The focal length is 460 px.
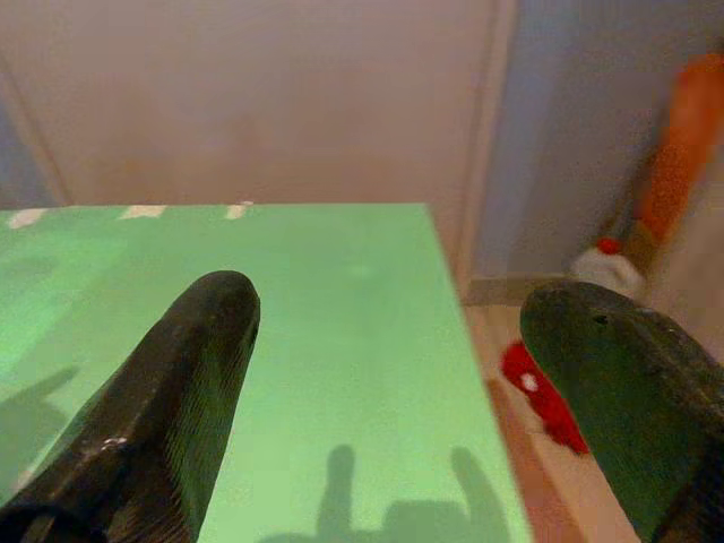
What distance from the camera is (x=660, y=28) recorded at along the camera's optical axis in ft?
2.680

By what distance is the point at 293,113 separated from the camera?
2.901ft

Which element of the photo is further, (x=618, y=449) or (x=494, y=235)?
(x=494, y=235)

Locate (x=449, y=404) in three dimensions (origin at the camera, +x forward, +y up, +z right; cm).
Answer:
(32.7, -10.0, 6.4)

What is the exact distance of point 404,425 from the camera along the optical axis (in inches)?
12.33

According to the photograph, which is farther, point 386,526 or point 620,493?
point 386,526

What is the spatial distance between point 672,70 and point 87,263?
1015mm

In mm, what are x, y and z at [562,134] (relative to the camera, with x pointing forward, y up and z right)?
(912, 264, 407)

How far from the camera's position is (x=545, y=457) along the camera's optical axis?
860 millimetres

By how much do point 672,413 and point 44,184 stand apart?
1.169m

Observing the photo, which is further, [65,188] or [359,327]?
[65,188]

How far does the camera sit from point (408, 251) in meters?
0.488

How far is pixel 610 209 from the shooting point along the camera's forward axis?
1001 millimetres

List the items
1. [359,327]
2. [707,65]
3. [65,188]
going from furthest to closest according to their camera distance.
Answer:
[65,188], [707,65], [359,327]

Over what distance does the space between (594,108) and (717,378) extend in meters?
0.971

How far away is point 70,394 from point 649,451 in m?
0.379

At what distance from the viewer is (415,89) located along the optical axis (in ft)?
2.850

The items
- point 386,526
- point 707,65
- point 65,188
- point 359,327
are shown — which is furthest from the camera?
point 65,188

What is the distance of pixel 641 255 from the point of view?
0.908 m

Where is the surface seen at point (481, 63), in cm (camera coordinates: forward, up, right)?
(84.6, 37.6, 22.6)

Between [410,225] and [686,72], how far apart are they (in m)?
0.661

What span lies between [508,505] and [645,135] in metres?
0.897

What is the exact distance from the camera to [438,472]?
0.287m
